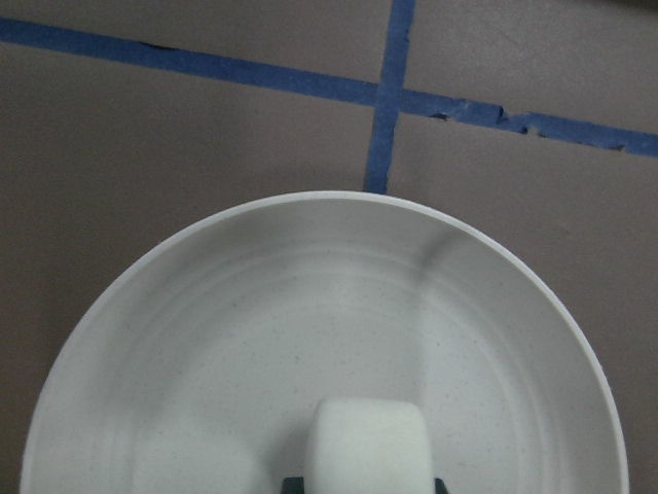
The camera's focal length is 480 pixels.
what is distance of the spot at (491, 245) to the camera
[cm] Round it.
approx. 17 centimetres
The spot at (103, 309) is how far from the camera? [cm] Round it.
approx. 16 centimetres
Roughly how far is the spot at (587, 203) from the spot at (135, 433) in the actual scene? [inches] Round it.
approx. 8 inches
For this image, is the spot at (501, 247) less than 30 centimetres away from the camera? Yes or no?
yes
